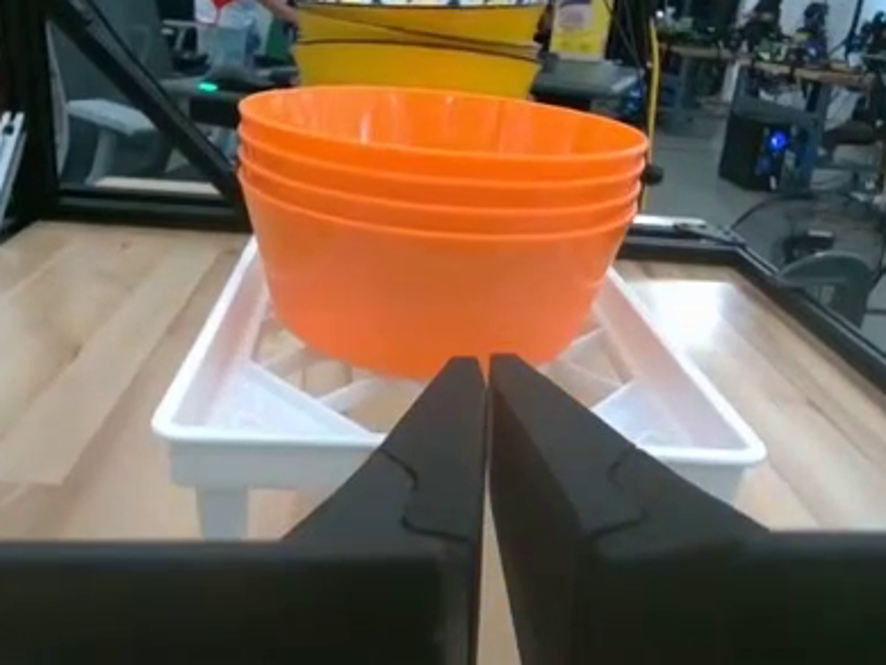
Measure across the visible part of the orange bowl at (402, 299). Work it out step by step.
True size ~ 9.0 cm
Edge pixels: (265, 268), (592, 299)
Size in the image = sqrt((592 - 265)**2 + (299 - 268)**2) = 328 px
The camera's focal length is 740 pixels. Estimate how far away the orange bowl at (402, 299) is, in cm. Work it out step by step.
Distance from the camera = focal length * true size / size in the image = 740 * 9.0 / 328 = 20.3 cm
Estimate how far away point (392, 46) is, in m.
0.30
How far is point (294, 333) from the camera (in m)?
0.20
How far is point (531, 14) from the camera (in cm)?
31.8
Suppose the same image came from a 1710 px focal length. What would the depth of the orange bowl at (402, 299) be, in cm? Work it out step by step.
Distance from the camera = focal length * true size / size in the image = 1710 * 9.0 / 328 = 46.9 cm
